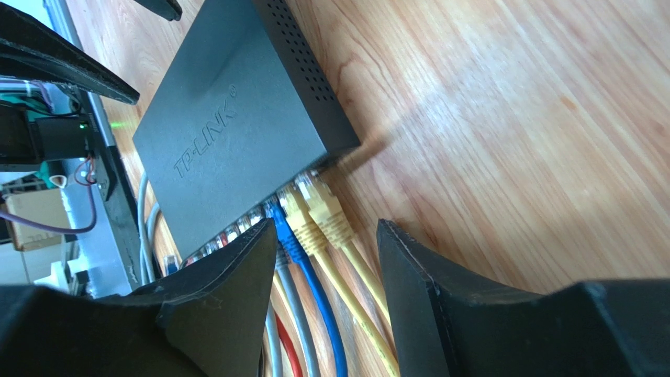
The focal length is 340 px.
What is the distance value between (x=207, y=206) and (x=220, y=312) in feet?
0.443

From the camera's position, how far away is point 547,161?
4.07 inches

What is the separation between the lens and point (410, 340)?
0.096 meters

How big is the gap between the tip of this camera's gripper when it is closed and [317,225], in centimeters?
1.5

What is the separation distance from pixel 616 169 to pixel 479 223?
4.3 centimetres

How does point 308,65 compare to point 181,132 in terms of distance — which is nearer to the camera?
point 308,65

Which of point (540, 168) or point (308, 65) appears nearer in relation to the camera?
point (540, 168)

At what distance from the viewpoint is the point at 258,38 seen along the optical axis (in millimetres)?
149

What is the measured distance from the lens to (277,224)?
172mm

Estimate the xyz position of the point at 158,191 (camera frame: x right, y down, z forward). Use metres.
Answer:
(-0.121, 0.003, 0.236)

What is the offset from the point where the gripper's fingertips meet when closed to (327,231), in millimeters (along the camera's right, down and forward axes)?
(-1, 3, 6)

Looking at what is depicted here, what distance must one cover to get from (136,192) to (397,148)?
39.9 centimetres

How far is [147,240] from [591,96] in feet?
1.360

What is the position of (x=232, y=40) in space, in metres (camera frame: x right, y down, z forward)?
(-0.047, -0.070, 0.160)

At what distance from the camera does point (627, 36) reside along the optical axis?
0.086 m

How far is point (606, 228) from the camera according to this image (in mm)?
96

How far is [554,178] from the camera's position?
0.337 feet

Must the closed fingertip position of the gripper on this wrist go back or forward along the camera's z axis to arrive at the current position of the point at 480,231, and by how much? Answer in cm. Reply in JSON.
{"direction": "back", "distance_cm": 2.7}

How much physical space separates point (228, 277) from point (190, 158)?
0.455 ft

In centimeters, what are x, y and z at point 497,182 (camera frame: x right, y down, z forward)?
(5.7, -0.2, 11.5)

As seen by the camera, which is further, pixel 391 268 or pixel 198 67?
pixel 198 67

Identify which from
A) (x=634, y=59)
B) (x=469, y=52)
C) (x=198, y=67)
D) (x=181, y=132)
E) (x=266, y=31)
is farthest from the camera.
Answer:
(x=181, y=132)

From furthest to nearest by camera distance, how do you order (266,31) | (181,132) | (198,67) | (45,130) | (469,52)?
1. (45,130)
2. (181,132)
3. (198,67)
4. (266,31)
5. (469,52)

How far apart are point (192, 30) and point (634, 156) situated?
0.195 m

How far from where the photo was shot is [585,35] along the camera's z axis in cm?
9.2

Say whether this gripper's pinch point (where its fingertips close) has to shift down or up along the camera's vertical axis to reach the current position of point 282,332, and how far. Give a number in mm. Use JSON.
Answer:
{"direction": "down", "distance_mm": 81}

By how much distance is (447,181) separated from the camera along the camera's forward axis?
128 mm
